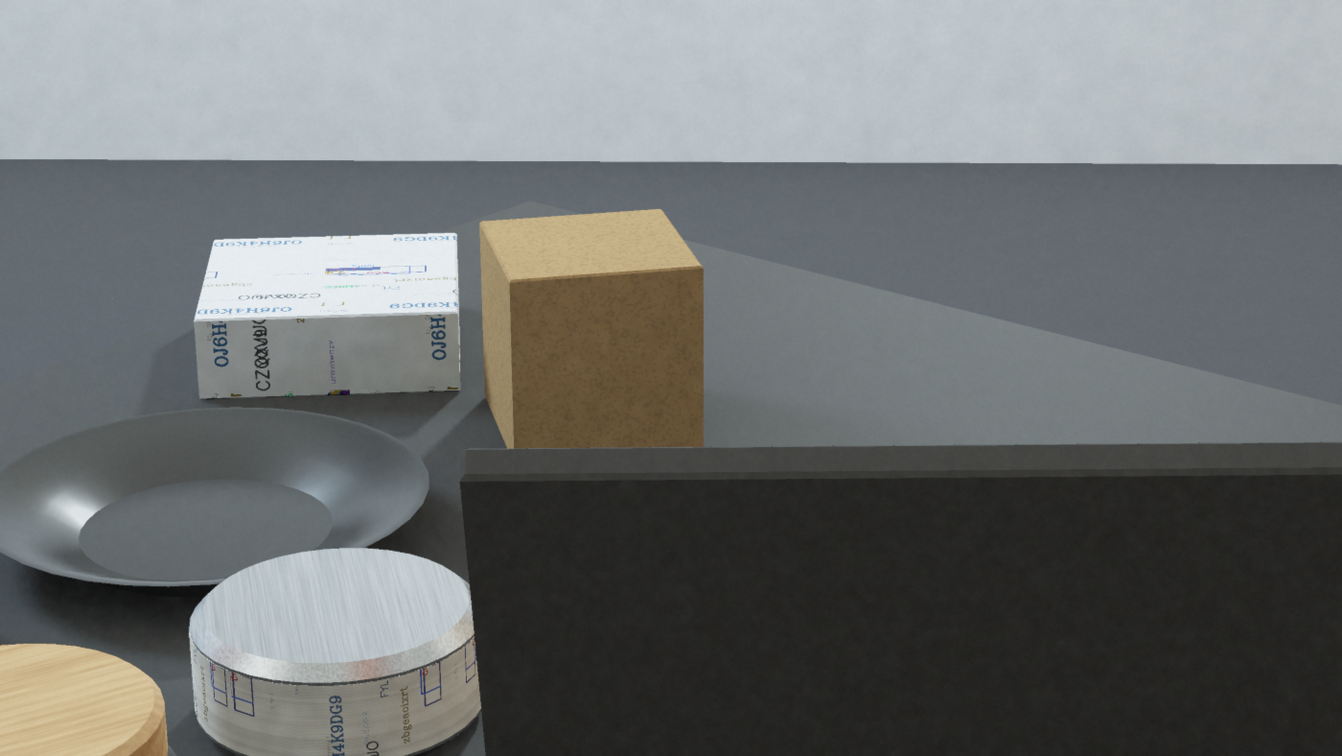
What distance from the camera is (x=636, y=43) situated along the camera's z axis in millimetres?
4218

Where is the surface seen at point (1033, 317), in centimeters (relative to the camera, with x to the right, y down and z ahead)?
(47.5, -8.0, 360.7)

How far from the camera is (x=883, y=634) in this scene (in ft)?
1.858

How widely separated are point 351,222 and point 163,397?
2.974 m

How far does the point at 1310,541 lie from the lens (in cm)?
54.3

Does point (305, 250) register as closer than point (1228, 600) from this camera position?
No

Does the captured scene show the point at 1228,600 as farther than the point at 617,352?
No

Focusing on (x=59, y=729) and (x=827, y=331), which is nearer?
(x=59, y=729)

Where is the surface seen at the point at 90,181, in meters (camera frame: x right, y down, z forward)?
(-0.884, -0.299, 4.197)

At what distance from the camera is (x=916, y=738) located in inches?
23.48

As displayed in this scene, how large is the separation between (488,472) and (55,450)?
1.533ft

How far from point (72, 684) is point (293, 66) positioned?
370.6 centimetres

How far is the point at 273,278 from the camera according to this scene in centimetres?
108.0

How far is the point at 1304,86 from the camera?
421.1 cm

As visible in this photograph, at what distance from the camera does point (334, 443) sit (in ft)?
3.180

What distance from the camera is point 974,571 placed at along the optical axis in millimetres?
550

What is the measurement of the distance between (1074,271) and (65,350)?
1.355 m
